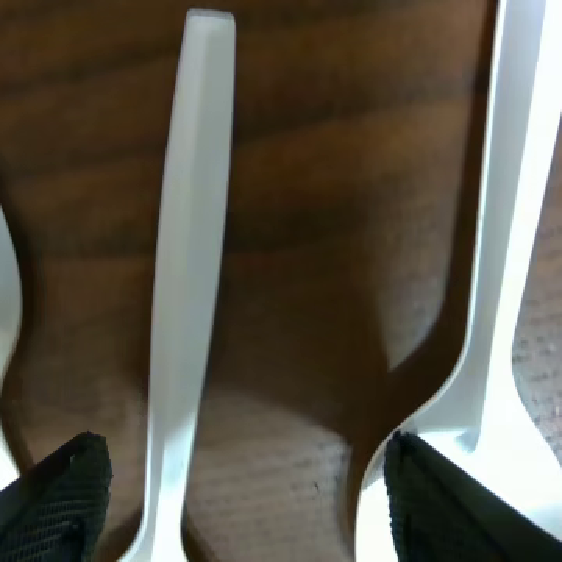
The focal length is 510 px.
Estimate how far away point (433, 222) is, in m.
0.09
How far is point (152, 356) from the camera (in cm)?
10.1
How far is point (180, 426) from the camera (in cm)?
10.5
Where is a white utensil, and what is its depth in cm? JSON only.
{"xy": [197, 161], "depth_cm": 8.9}
